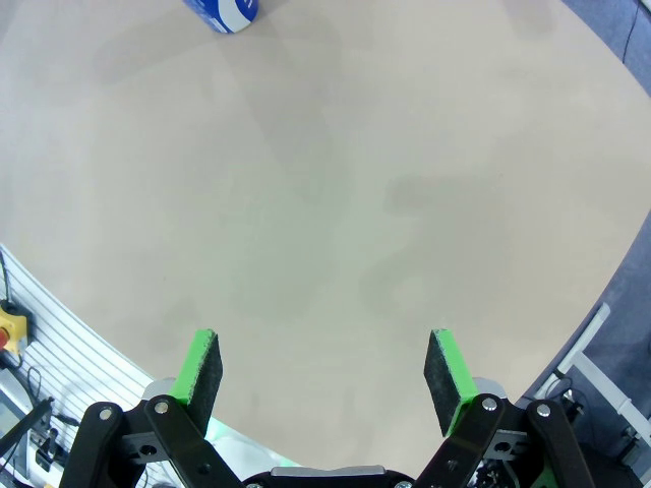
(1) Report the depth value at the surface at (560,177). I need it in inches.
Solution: 12.0
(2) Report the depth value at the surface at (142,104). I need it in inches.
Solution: 12.1
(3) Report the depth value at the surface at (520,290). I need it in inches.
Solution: 13.1
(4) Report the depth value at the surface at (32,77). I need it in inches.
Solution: 11.9
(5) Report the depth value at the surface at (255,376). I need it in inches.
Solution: 14.4
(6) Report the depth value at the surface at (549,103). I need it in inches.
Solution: 11.4
